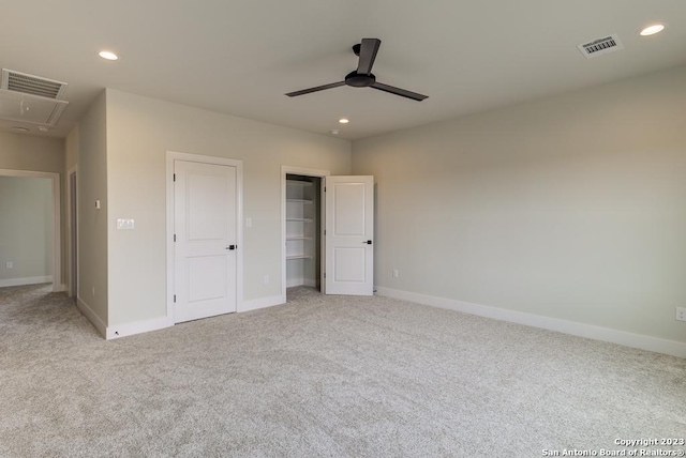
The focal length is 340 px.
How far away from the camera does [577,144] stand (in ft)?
12.4

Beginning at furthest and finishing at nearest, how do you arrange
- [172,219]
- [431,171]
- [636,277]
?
[431,171]
[172,219]
[636,277]

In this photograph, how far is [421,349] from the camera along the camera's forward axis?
338cm

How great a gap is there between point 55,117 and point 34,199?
11.5 feet

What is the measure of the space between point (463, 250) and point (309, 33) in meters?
3.44

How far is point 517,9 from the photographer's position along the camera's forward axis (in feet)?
7.54

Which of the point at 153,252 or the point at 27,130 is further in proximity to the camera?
the point at 27,130

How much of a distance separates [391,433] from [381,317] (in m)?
2.44

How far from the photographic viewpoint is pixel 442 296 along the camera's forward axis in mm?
5016

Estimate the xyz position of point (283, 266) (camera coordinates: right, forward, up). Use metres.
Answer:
(-0.92, 5.26, -0.59)

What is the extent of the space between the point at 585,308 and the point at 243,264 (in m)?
4.22

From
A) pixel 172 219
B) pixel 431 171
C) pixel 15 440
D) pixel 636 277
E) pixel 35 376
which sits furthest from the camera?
pixel 431 171

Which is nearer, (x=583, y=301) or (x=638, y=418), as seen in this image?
(x=638, y=418)

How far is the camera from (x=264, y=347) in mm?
3426

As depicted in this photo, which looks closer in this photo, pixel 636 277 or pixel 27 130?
pixel 636 277

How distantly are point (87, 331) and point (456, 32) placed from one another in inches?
191

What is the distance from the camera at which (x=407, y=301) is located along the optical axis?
17.6 feet

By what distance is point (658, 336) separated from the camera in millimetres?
3312

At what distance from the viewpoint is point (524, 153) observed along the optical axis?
13.8 feet

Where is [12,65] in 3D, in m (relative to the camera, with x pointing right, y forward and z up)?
(-3.00, 3.09, 1.48)

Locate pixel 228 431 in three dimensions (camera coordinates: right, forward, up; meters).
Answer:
(-0.69, 2.08, -1.24)

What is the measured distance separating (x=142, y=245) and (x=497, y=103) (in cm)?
457

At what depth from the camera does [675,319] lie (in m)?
3.22
